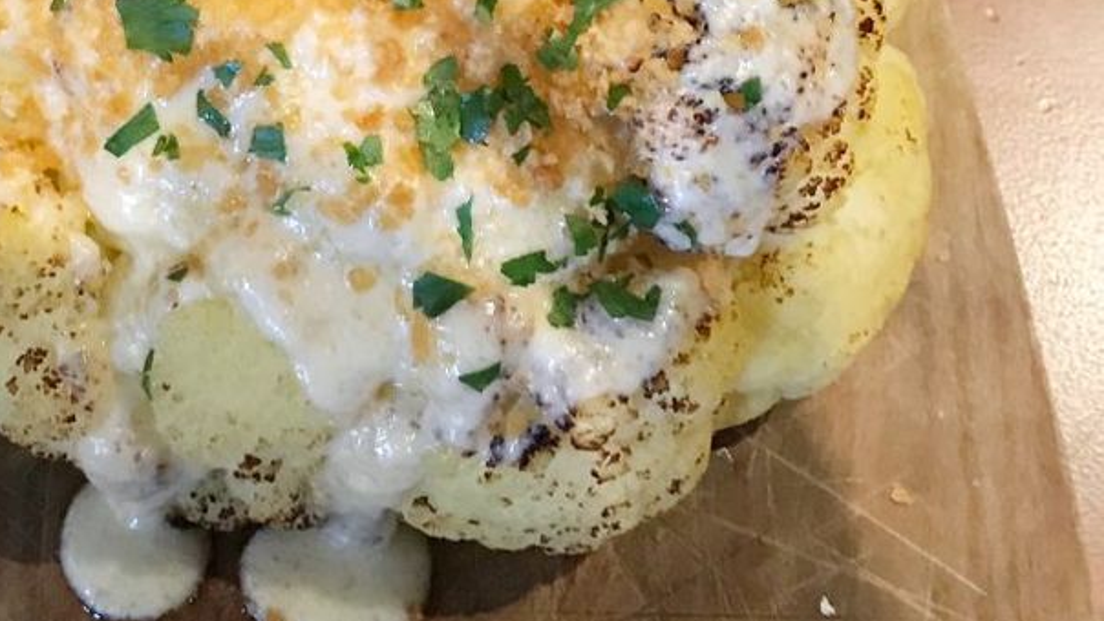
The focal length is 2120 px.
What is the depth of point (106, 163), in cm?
32.9
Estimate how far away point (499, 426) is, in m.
0.328
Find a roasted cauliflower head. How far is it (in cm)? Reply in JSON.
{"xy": [395, 35], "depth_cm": 32.4}
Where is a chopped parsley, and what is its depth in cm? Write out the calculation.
Position in the image: (437, 117)
Edges: (435, 178), (443, 57)
Size in pixels = √((443 - 435)² + (178 - 57)²) = 121 px
Physical size ≈ 1.8 cm
Distance = focal length × physical size / size in pixels = 2120 × 1.8 / 121 = 31.5 cm
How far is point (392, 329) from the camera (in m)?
0.324
